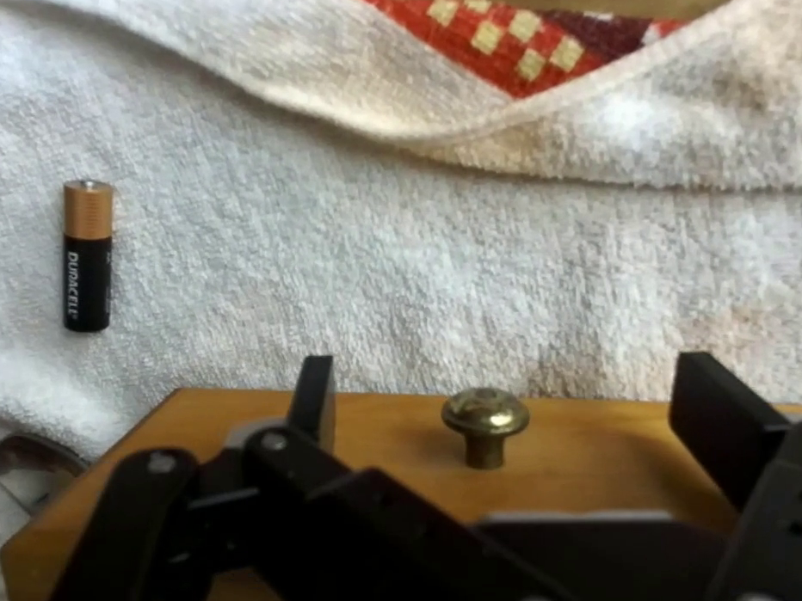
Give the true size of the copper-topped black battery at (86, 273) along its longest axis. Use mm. 50 millimeters.
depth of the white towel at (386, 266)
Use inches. 7.5 inches.
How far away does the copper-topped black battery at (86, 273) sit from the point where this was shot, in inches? 7.9 inches.
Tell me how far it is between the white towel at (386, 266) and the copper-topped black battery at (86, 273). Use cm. 9.5 centimeters.
